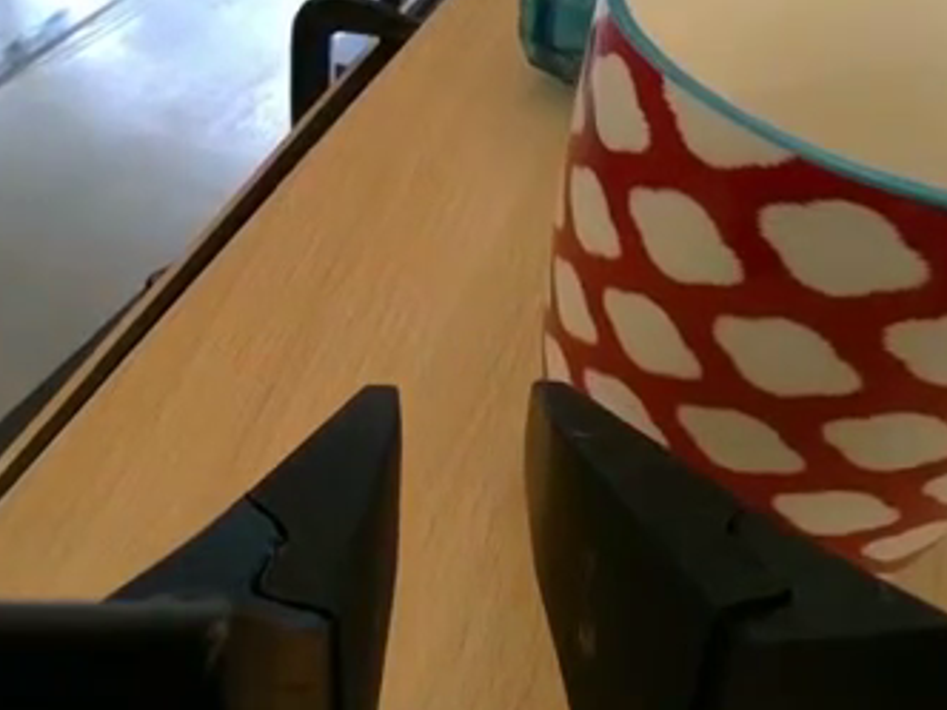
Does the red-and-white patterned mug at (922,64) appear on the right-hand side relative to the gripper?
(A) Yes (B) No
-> A
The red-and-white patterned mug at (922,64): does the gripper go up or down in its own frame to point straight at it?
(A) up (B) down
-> A
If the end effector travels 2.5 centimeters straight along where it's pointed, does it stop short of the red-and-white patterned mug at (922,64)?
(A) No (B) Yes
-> B
